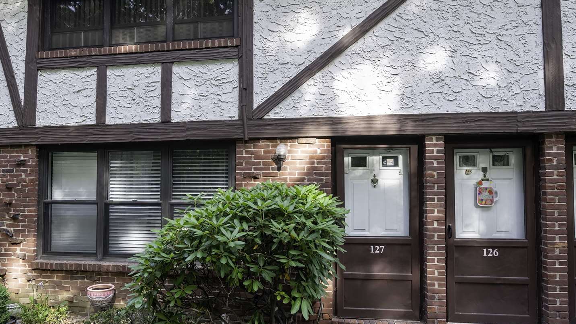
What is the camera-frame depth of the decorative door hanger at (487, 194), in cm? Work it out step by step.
Edges: (485, 177), (485, 207)
Real size parallel to the image plane ≈ 35.1 cm
Size in pixels = 207 − 177 = 30 px
Focal length ≈ 340 px
Distance from the camera = focal length × real size / size in pixels = 340 × 35.1 / 30 = 397.8 cm
